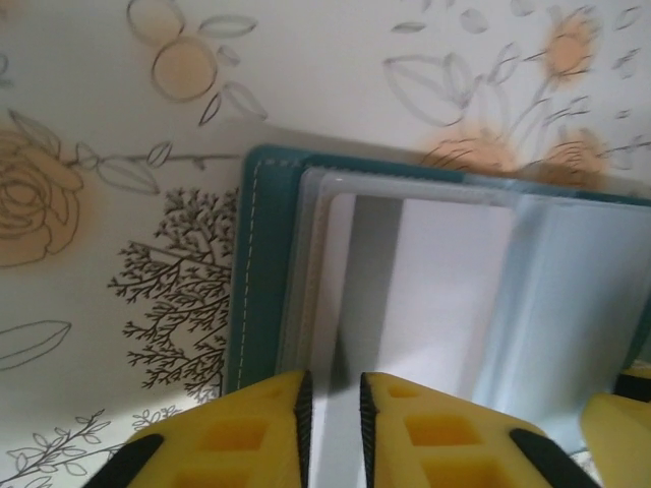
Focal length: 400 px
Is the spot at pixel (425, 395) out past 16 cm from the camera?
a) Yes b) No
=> b
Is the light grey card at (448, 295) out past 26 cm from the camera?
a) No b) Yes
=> a
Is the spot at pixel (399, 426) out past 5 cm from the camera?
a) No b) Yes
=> b
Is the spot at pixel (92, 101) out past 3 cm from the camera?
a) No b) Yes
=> b
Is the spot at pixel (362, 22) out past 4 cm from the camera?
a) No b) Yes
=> b
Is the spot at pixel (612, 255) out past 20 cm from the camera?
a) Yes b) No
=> b
